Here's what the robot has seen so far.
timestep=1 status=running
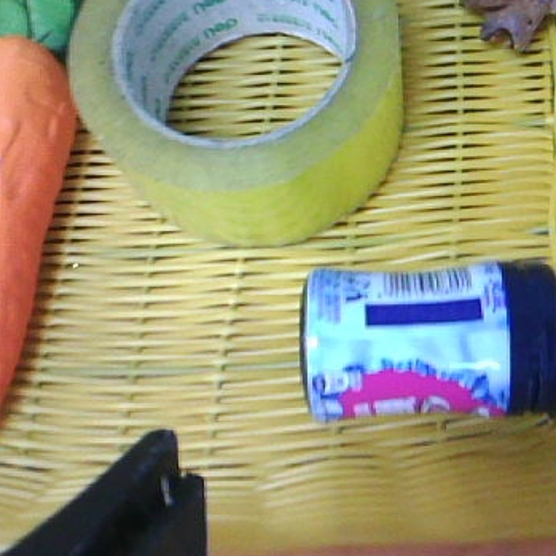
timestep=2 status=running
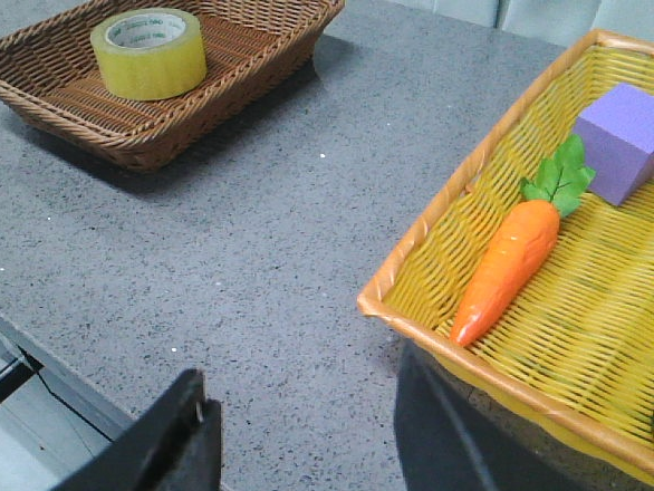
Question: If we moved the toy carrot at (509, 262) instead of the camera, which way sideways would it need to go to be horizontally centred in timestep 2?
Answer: left

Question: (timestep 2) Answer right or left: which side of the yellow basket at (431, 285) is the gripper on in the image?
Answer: left

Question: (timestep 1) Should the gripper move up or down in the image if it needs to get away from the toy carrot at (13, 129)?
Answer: down

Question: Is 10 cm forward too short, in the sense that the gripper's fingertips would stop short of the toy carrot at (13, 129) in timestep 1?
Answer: yes

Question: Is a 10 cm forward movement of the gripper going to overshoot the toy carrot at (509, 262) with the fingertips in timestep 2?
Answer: no

